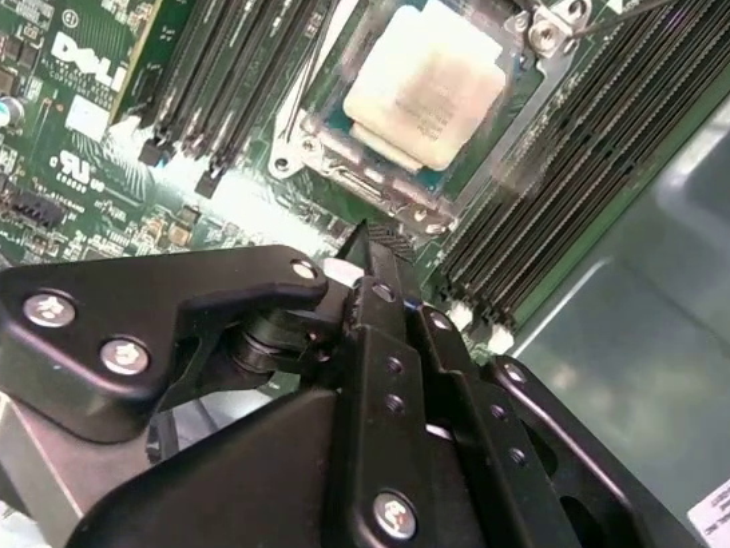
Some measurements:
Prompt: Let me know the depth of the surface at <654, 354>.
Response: Roughly 165 mm

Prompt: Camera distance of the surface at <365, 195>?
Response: Roughly 195 mm

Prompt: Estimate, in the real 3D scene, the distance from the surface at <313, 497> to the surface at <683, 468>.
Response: Roughly 114 mm

